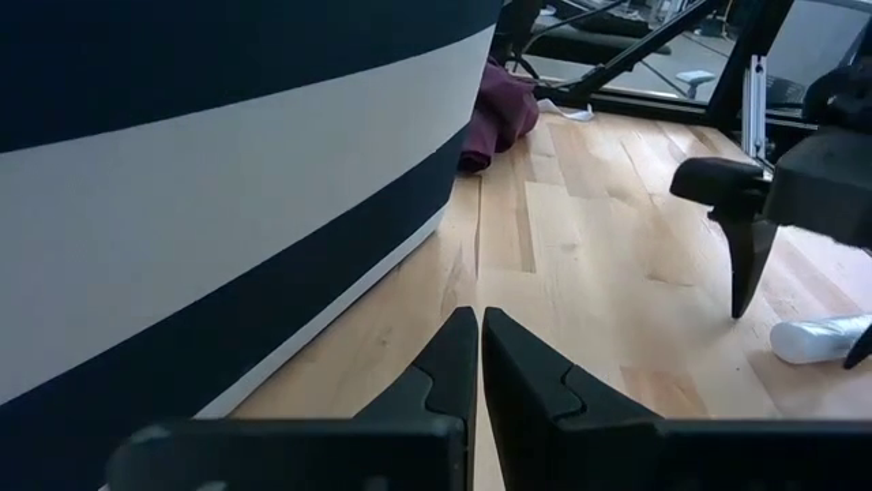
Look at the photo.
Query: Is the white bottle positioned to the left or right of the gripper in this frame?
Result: Right.
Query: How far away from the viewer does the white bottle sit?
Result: Around 27.4 cm.
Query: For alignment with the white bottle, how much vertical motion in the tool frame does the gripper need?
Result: 9.3 cm down.
